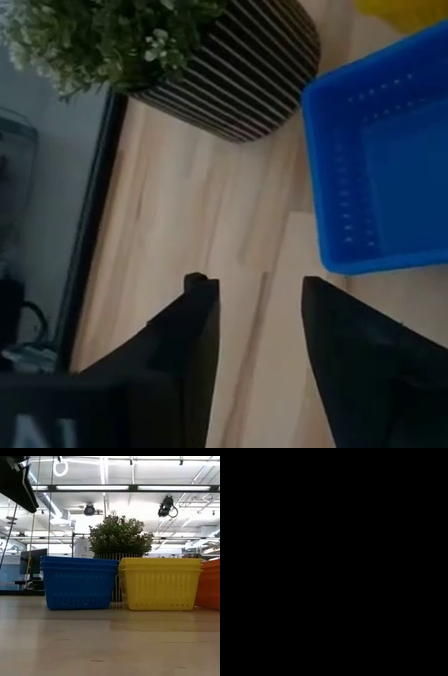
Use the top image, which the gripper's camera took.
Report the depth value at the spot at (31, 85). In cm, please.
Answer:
The spot at (31, 85) appears at a camera distance of 205.3 cm.
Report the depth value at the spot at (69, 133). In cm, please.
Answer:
The spot at (69, 133) appears at a camera distance of 170.2 cm.
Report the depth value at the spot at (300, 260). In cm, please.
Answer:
The spot at (300, 260) appears at a camera distance of 30.9 cm.
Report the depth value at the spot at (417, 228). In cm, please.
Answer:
The spot at (417, 228) appears at a camera distance of 25.0 cm.
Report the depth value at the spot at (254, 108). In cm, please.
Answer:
The spot at (254, 108) appears at a camera distance of 30.9 cm.
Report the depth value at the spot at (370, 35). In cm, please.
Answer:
The spot at (370, 35) appears at a camera distance of 30.5 cm.
